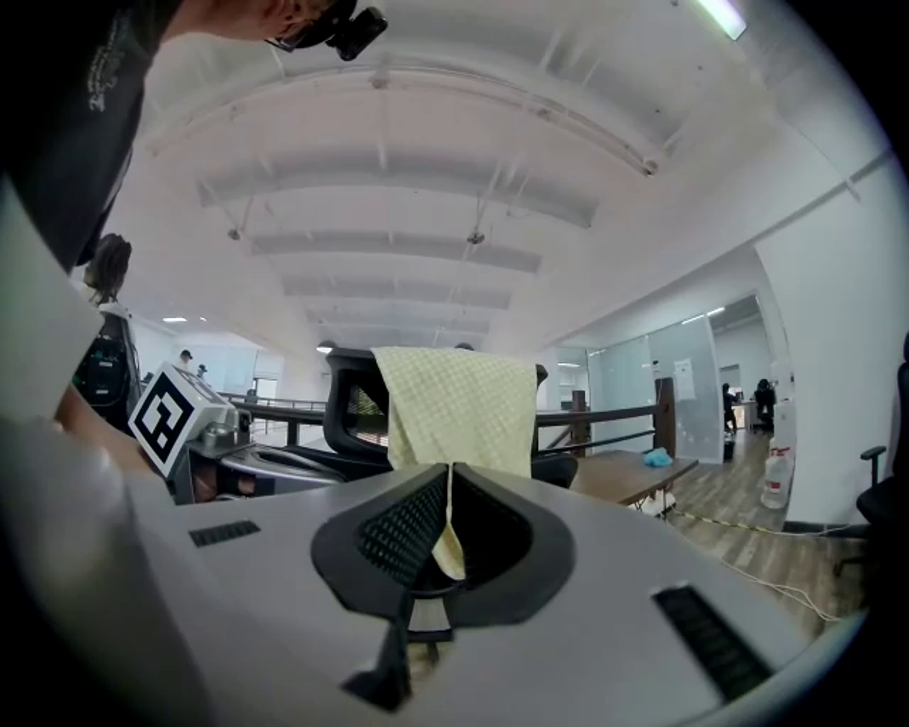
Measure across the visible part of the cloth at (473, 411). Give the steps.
Real size: about 12.6 cm
Opposite edges: (390, 406), (535, 415)
Apparent size = sqrt((535 - 390)^2 + (415 - 406)^2) = 145 px
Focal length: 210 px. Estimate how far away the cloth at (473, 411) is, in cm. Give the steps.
Distance = focal length * real size / apparent size = 210 * 12.6 / 145 = 18.2 cm
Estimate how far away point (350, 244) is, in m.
3.174
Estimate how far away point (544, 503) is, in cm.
6.5
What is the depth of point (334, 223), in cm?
271.2
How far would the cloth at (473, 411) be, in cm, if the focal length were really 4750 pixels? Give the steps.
Distance = focal length * real size / apparent size = 4750 * 12.6 / 145 = 412.8 cm
